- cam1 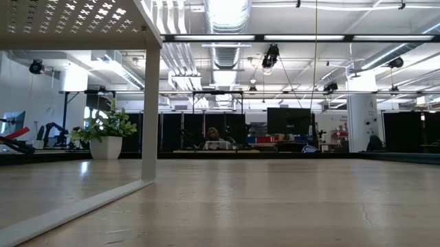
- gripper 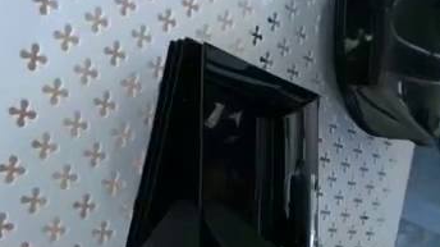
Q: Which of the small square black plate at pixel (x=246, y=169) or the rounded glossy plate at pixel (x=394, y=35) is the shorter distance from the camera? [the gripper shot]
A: the small square black plate
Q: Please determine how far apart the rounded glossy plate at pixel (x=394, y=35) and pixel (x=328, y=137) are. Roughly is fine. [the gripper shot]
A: around 53 mm
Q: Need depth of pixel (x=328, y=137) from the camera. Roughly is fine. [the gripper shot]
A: around 198 mm
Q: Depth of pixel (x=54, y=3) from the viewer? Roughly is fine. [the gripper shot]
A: around 113 mm
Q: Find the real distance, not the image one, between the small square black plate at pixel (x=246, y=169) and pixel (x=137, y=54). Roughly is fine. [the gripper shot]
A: around 53 mm
